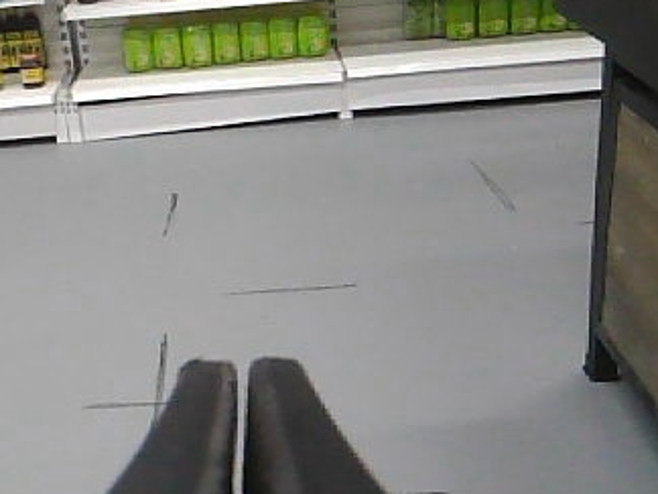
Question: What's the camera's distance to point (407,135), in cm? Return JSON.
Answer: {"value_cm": 309.8}

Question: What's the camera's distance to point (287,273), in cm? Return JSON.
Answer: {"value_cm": 228.0}

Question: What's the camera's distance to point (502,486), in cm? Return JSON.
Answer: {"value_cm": 158.8}

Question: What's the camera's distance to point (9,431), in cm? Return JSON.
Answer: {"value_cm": 175.9}

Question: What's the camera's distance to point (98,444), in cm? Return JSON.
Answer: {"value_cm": 172.1}

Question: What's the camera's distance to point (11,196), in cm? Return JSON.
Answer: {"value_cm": 281.1}

